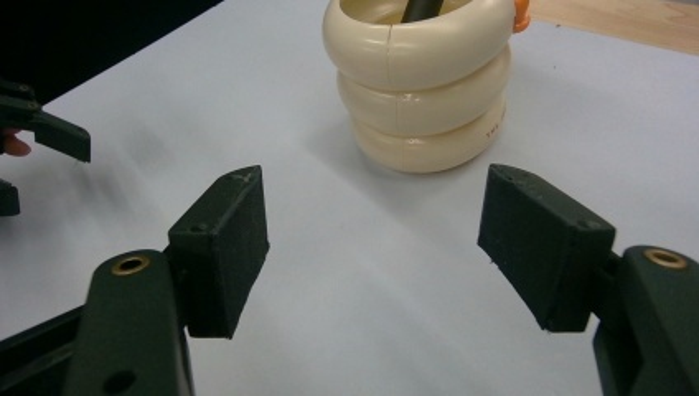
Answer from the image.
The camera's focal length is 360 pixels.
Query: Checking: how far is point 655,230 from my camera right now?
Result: approximately 181 mm
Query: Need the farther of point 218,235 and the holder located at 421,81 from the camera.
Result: the holder located at 421,81
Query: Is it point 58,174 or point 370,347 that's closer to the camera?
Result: point 370,347
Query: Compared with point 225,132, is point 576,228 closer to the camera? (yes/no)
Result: yes
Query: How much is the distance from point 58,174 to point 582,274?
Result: approximately 410 mm
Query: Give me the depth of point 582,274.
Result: approximately 74 mm
